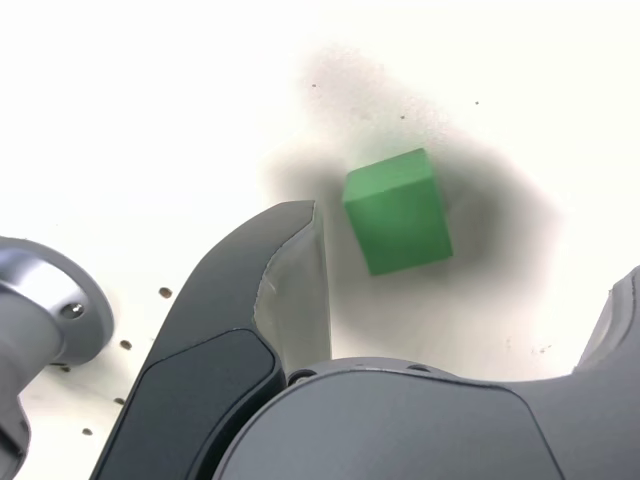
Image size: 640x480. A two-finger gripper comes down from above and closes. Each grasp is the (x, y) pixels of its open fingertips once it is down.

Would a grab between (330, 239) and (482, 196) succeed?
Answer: Yes

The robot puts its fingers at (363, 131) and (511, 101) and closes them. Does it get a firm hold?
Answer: No

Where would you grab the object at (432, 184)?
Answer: [[339, 219], [459, 184]]

